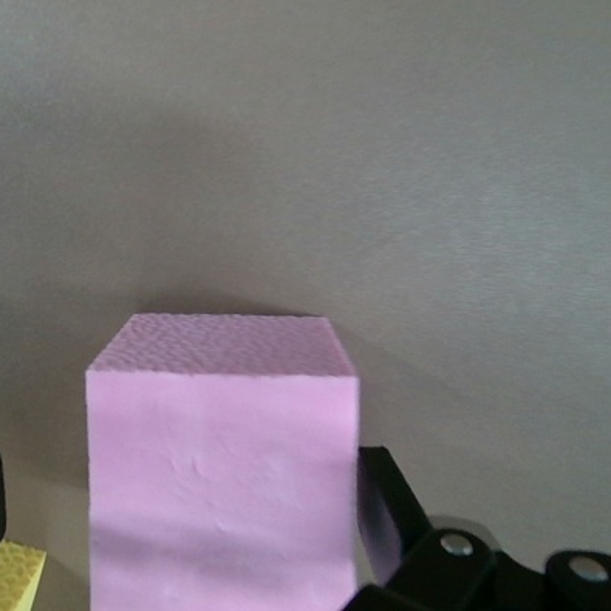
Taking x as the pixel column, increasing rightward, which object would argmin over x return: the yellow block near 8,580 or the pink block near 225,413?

the yellow block

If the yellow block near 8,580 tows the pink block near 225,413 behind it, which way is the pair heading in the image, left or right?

left

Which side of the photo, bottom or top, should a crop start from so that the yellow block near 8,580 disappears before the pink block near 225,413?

bottom

